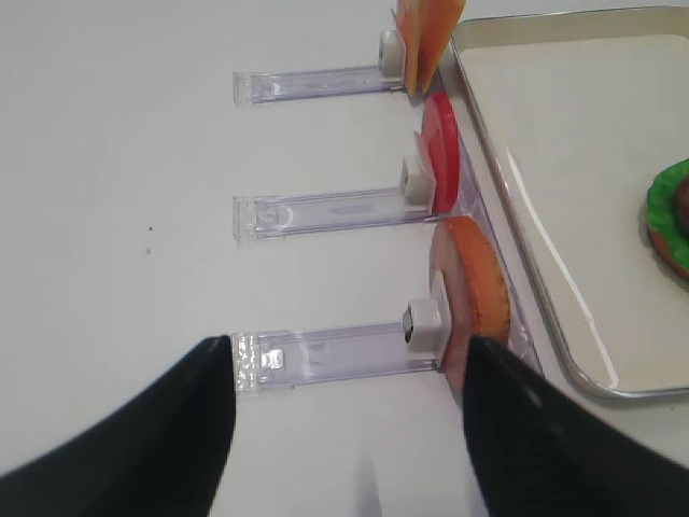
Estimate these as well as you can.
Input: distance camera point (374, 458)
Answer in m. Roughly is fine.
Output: 0.30 m.
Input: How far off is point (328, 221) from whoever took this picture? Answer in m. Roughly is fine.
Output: 0.40 m.
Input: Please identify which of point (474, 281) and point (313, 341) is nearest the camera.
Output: Point (474, 281).
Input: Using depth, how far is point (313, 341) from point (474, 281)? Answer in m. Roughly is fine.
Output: 0.13 m.
